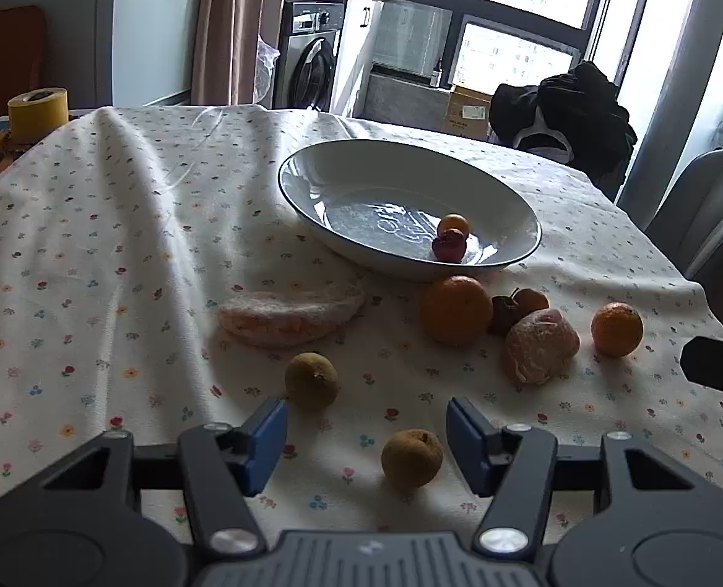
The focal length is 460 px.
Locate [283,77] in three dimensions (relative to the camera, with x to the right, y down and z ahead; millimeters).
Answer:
(-302, -828, 1612)

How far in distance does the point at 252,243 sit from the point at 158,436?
0.16 meters

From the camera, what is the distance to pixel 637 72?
1.47m

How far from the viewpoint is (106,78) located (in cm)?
83.0

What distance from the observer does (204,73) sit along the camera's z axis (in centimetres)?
112.9

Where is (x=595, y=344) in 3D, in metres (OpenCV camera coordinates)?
(0.165, 0.036, 0.295)

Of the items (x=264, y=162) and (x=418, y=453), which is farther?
(x=264, y=162)

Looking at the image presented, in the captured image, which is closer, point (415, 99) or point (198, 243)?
point (198, 243)

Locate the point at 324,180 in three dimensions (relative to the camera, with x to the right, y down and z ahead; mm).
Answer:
(-31, -94, 374)

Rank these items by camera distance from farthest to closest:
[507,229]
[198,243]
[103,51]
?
[103,51]
[507,229]
[198,243]

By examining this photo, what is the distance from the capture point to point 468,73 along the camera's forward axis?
2.64 m

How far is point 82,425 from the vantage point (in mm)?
180

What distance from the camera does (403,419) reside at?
0.22m

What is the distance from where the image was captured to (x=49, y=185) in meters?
0.34

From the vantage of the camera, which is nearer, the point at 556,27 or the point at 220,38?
the point at 220,38

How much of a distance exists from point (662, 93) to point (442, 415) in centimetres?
136.9

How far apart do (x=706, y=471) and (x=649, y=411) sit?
60mm

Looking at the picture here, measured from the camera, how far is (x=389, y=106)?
2.76 meters

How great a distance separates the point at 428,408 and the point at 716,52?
1.39 metres

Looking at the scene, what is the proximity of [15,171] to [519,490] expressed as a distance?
1.521 ft

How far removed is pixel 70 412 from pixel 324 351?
0.453 feet

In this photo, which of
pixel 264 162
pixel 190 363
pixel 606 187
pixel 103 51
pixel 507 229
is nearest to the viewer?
pixel 190 363

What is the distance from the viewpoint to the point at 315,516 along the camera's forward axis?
6.83 inches
